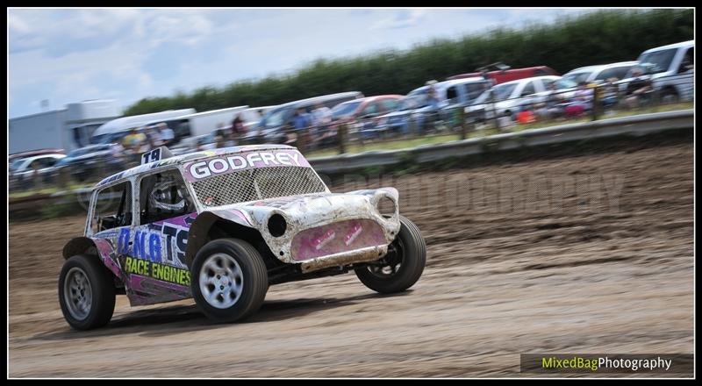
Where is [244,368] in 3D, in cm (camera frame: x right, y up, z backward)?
(-72, -119, -625)

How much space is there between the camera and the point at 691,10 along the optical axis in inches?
1244

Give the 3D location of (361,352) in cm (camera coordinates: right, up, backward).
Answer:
(7, -108, -627)

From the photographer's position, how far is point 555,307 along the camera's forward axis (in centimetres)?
712

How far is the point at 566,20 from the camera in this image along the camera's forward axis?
35.2 m

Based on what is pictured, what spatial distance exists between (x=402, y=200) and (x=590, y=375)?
10919 millimetres

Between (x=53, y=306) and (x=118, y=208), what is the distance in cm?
353

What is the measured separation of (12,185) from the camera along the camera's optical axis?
73.5 ft

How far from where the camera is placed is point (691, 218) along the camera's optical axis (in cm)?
1120

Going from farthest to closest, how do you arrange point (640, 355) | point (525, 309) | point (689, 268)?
1. point (689, 268)
2. point (525, 309)
3. point (640, 355)

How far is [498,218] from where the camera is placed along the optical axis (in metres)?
13.2

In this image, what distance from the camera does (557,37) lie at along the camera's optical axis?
3466 centimetres

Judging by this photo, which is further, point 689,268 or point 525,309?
point 689,268

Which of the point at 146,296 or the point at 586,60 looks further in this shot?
the point at 586,60

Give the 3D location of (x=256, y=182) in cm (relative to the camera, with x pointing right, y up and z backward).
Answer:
(-92, 10, -902)

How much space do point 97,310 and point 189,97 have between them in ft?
121

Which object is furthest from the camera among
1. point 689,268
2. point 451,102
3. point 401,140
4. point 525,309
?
point 451,102

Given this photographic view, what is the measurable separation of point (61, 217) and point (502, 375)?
16.5m

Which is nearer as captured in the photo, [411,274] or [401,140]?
[411,274]

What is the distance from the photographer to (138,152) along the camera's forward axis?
72.7 ft

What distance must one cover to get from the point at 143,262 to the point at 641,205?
674 cm

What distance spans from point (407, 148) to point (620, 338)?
1269 centimetres

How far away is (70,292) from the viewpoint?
9734 millimetres
